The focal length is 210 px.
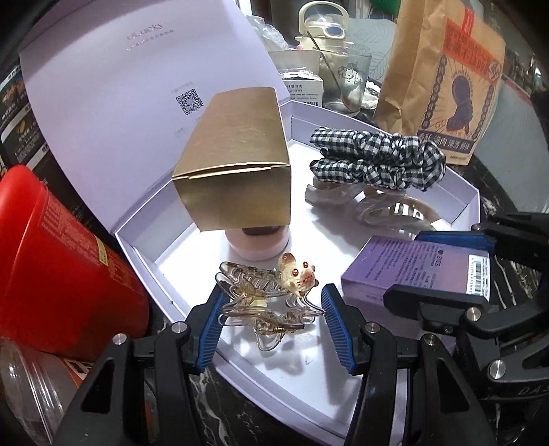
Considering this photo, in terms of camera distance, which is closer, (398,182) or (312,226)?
(398,182)

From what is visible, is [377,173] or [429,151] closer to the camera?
[429,151]

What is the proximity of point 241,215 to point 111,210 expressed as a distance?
0.358ft

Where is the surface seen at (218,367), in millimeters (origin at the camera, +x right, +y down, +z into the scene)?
(-26, 63, 81)

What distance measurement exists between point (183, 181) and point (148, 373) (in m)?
0.161

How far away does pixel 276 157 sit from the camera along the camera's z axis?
71 mm

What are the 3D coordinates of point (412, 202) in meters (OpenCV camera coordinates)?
(0.118, -0.025, 0.150)

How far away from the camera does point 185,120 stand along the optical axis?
140 mm

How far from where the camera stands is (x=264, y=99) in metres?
0.108

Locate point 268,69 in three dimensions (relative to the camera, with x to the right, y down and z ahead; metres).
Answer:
(-0.005, -0.172, 0.174)

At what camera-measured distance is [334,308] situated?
9.2 centimetres

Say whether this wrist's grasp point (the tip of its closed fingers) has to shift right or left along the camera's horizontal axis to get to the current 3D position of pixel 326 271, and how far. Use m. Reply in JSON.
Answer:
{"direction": "right", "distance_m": 0.041}

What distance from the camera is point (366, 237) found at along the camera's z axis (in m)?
0.169

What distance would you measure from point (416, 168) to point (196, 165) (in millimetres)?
112

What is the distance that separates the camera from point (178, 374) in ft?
0.166

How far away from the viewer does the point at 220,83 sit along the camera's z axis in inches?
5.84

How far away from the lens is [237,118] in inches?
3.67

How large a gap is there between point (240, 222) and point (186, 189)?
28 mm

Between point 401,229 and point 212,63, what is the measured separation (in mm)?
219

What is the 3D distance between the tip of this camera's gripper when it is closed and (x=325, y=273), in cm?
4.7

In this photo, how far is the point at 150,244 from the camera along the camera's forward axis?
0.155m

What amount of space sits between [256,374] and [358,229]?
13.9 centimetres

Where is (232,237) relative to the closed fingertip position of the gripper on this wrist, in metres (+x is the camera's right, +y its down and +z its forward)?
(-0.030, -0.030, 0.022)

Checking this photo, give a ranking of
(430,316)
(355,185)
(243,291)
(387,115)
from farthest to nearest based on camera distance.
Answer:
(387,115) → (355,185) → (243,291) → (430,316)

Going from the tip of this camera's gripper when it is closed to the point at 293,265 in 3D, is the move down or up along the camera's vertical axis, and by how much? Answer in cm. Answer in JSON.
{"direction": "up", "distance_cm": 1.8}

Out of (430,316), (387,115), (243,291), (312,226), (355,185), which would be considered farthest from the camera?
(387,115)

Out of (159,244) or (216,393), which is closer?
(216,393)
